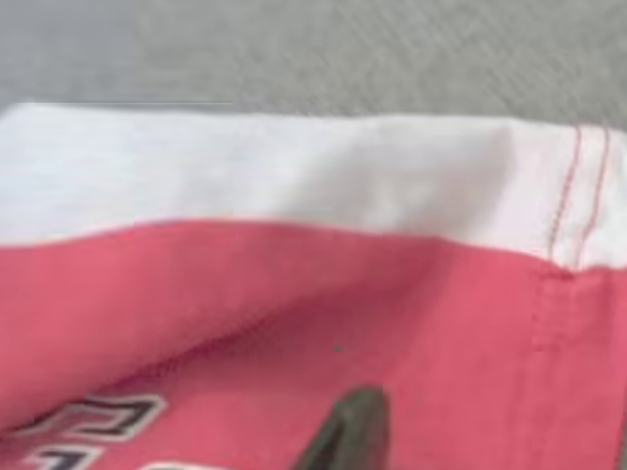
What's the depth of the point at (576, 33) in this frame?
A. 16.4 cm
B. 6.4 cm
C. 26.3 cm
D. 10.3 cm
A
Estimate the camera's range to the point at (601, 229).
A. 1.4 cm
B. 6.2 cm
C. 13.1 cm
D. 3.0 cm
C
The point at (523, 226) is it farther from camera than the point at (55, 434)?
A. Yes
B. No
A
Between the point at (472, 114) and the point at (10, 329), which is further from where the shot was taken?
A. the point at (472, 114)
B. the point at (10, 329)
A
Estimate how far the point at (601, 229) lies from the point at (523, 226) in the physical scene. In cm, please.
1.4 cm
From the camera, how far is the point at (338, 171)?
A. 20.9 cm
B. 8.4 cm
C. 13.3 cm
C
